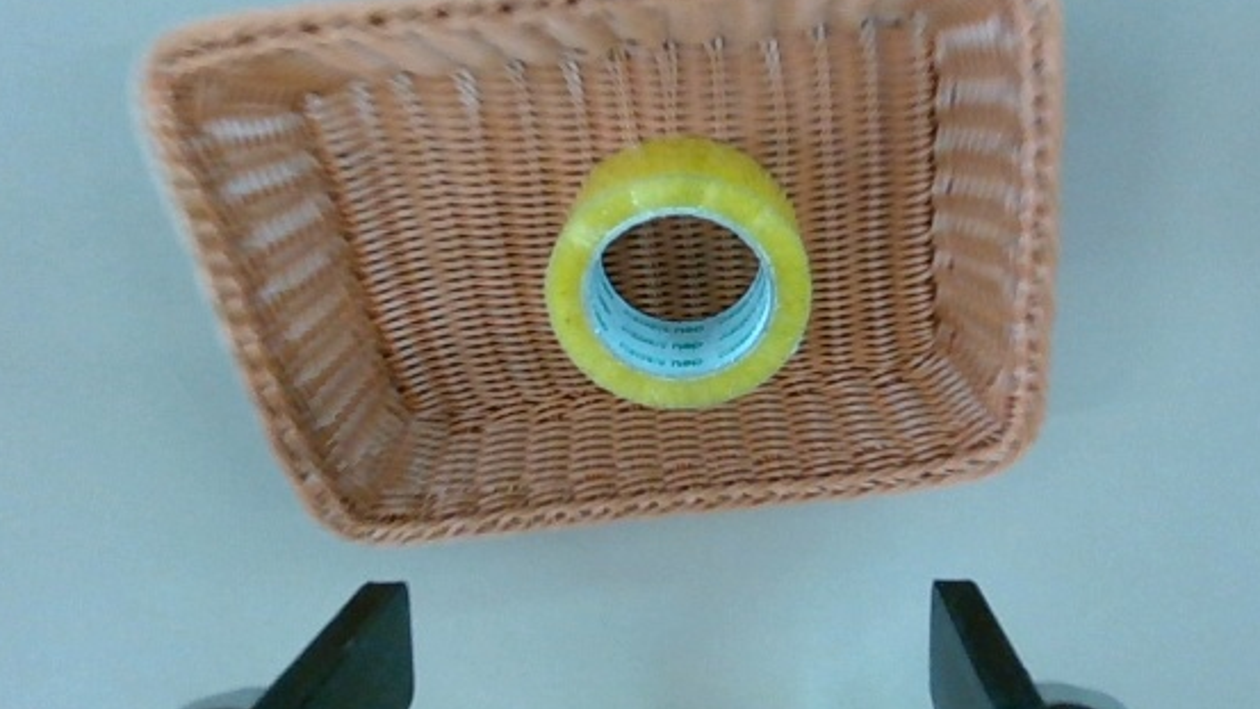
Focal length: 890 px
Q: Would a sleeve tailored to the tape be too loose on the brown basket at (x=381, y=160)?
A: No.
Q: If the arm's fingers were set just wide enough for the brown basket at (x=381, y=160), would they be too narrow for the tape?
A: No.
